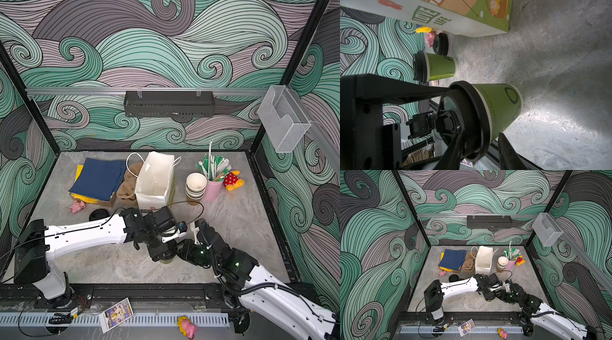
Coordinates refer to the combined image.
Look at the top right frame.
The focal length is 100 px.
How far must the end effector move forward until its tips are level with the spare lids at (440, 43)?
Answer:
Something like 32.6cm.
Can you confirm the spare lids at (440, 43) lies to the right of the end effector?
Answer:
No.
